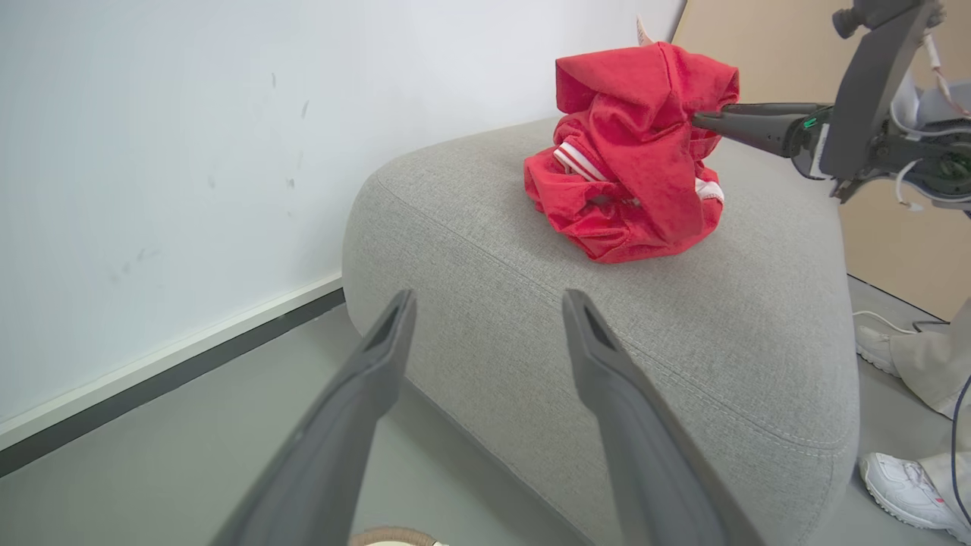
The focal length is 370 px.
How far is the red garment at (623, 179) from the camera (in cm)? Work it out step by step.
Real span: about 18.6 cm
Endpoints: (612, 262), (643, 46)
Span in the image = sqrt((643 - 612)^2 + (262 - 46)^2) = 218 px
Distance = focal length * real span / span in the image = 370 * 18.6 / 218 = 31.6 cm
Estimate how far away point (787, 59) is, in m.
1.02
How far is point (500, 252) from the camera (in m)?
0.34
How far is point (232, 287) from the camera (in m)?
0.48
